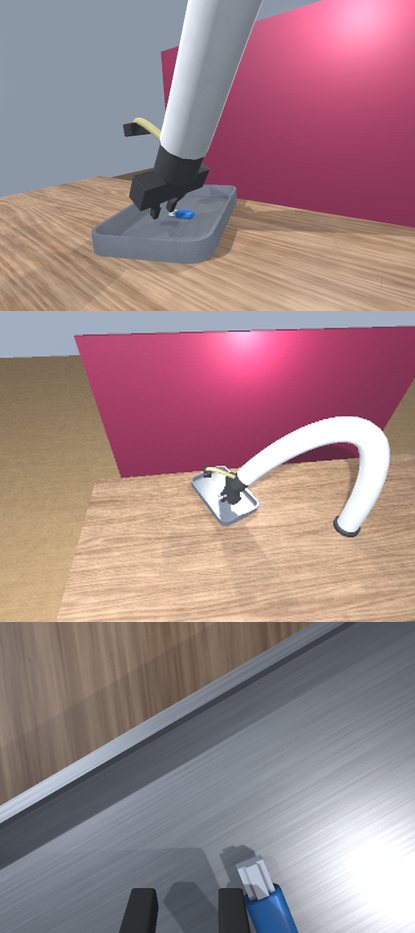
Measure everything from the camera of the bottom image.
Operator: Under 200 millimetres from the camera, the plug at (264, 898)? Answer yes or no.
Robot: Yes
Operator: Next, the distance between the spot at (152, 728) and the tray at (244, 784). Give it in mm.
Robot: 51 millimetres
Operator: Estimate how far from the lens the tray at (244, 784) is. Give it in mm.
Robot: 152 millimetres
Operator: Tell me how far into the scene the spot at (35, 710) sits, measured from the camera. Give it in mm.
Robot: 149 millimetres
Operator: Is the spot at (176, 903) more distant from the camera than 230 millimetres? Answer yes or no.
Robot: No
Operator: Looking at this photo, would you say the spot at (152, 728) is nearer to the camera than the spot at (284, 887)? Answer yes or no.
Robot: Yes
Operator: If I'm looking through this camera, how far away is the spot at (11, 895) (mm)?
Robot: 151 millimetres
